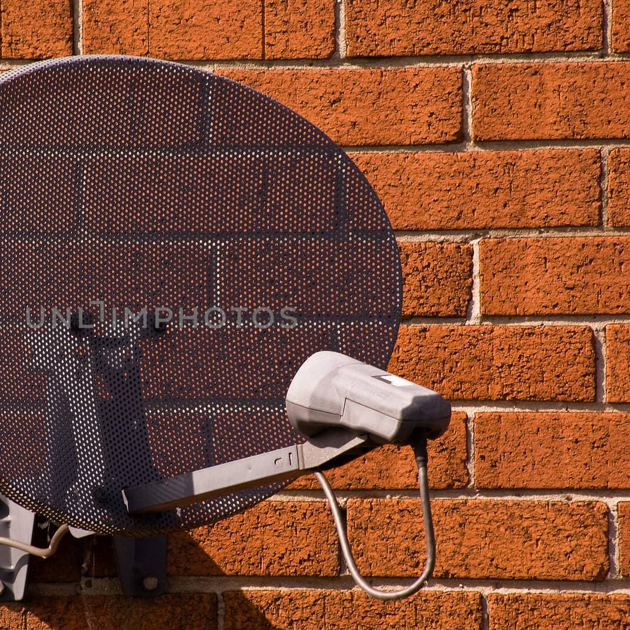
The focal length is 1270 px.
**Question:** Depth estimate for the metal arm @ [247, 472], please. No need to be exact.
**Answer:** 88 centimeters

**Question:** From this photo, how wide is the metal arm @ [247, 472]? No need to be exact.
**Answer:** 2 centimeters

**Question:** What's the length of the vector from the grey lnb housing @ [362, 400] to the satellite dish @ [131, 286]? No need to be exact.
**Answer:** 26 centimeters

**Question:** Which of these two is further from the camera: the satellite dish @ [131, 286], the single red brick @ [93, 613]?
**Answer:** the single red brick

